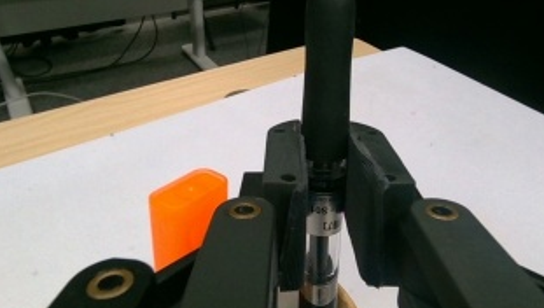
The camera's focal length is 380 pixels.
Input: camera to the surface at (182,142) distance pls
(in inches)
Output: About 13.0 in.
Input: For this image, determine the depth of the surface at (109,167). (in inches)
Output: Roughly 11.9 in.
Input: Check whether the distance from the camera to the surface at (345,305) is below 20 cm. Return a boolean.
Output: True
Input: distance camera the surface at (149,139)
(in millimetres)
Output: It's 333 mm away.
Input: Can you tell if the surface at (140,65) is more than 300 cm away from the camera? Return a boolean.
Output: False
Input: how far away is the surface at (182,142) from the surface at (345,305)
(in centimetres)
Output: 22.6 cm or so.
